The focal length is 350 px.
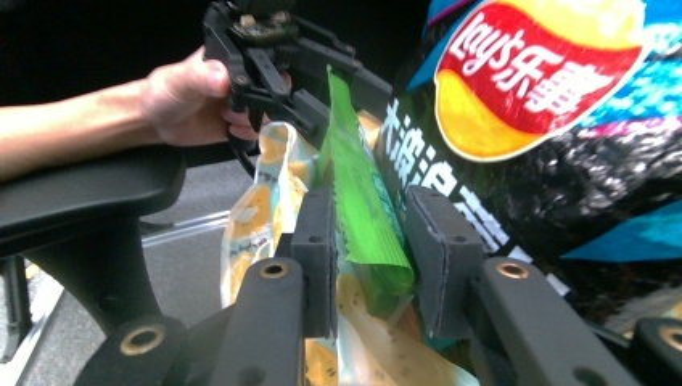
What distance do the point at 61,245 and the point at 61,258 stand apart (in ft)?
0.064

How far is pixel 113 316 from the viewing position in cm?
37.5

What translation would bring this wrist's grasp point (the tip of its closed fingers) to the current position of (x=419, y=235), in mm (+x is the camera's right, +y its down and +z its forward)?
(10, 4, -27)

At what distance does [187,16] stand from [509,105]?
116.8cm

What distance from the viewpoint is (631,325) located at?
0.241 feet

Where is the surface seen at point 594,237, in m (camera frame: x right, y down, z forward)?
(0.052, 0.009, 0.072)

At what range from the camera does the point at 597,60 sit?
7.7 centimetres

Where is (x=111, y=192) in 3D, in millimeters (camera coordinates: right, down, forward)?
(-177, 0, 268)

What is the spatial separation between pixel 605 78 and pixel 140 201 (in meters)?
0.289

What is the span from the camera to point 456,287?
7.2cm

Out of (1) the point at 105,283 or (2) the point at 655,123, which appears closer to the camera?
(2) the point at 655,123

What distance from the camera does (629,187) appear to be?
6.7 centimetres

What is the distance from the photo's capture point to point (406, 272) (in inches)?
3.35

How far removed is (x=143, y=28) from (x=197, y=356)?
1221 mm

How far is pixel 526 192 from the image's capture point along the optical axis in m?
0.085

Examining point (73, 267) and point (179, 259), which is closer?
point (73, 267)

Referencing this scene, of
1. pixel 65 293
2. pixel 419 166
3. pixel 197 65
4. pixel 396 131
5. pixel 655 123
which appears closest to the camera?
pixel 655 123

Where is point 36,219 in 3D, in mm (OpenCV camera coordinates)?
(-220, 20, 251)

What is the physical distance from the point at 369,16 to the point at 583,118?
1171 millimetres

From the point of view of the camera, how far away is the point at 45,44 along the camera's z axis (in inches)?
39.35

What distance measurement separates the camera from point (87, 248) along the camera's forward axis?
30.8cm

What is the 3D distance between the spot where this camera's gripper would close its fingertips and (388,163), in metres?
0.041

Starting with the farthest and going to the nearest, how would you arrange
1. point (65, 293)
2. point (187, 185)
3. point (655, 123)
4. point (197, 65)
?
point (187, 185), point (65, 293), point (197, 65), point (655, 123)

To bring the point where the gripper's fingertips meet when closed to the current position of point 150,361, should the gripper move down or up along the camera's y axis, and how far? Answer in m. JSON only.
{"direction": "down", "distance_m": 0.018}

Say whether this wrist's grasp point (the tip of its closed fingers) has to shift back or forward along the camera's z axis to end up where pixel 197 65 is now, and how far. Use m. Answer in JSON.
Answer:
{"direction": "forward", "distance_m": 0.108}

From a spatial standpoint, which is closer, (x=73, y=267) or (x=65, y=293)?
(x=73, y=267)
